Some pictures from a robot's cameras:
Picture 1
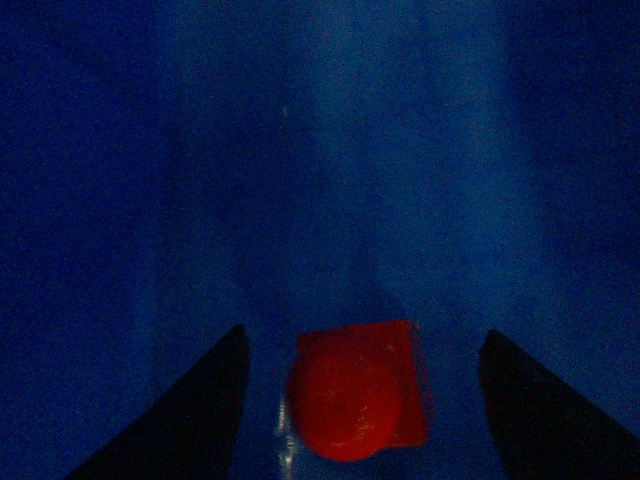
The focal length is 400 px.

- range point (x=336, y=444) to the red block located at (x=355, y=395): 1.2 centimeters
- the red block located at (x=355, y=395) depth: 8.8 centimeters
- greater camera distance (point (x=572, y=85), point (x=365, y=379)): point (x=572, y=85)
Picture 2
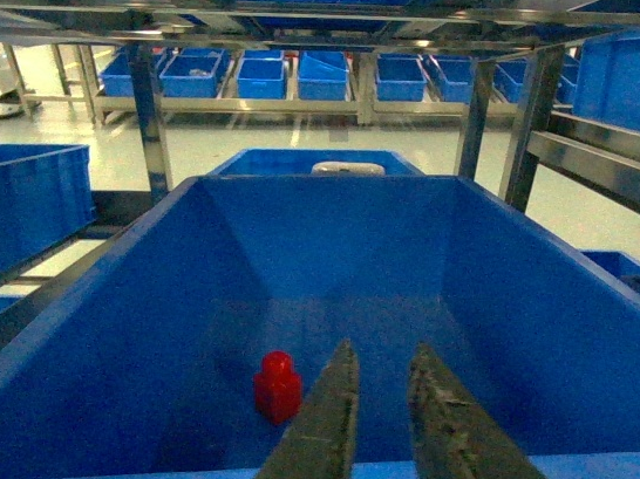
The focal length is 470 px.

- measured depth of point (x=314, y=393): 7.9 centimeters
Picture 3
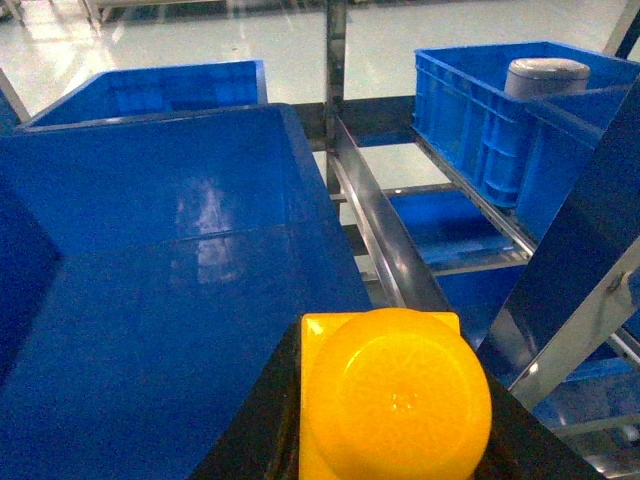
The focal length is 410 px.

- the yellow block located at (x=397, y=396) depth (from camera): 6.2 centimeters
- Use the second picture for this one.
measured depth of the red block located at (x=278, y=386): 39.5 centimeters
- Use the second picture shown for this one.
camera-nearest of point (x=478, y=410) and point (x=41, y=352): point (x=478, y=410)
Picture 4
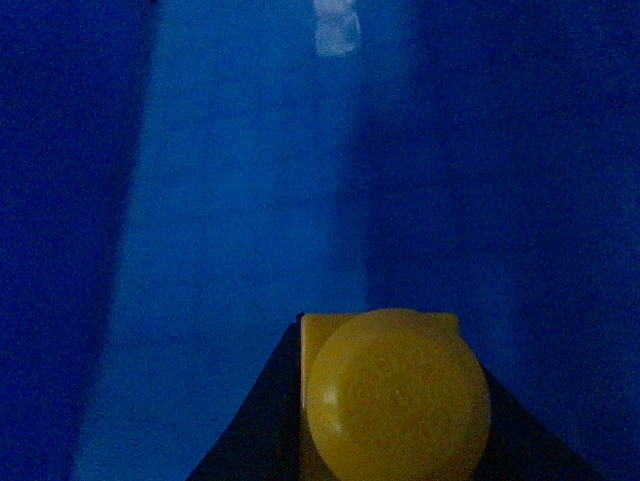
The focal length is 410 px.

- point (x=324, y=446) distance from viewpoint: 6.4 centimeters
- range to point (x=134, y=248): 22.0 centimeters
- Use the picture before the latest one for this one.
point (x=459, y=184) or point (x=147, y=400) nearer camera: point (x=147, y=400)
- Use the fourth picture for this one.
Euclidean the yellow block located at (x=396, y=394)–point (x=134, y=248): 19.6 centimeters
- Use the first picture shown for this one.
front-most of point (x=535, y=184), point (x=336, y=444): point (x=336, y=444)
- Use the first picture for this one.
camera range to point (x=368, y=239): 17.2 centimeters
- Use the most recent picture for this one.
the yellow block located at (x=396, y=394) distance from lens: 6.4 centimeters
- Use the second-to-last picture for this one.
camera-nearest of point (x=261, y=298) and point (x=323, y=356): point (x=323, y=356)
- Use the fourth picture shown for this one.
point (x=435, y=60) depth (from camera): 22.2 centimeters
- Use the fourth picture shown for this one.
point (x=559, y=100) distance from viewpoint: 20.0 centimeters
